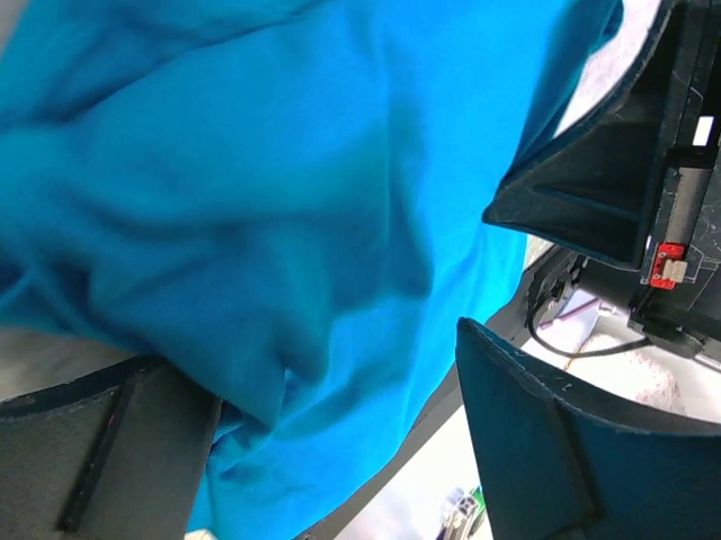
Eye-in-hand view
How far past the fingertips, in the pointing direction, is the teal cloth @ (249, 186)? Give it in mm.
10 mm

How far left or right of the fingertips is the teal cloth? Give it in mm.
23 mm left

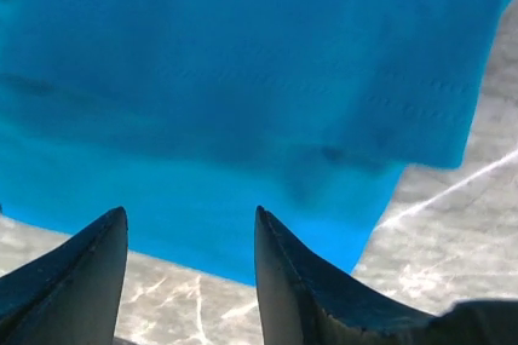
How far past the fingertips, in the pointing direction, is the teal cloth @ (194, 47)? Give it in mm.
27 mm

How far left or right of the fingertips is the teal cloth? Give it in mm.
2 mm right

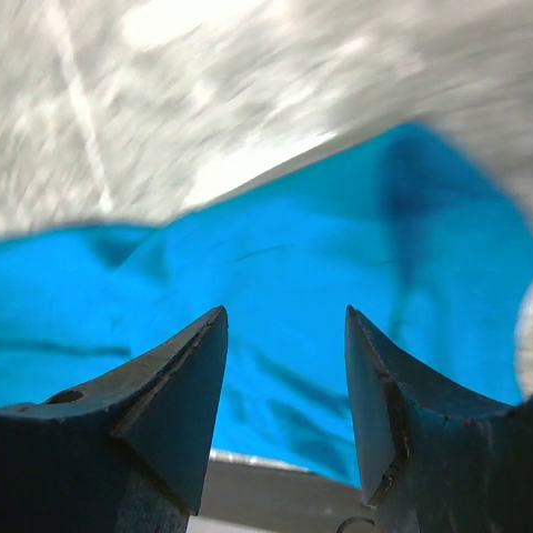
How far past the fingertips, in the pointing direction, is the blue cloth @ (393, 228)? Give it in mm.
53 mm

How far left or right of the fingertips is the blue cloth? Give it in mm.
46 mm right

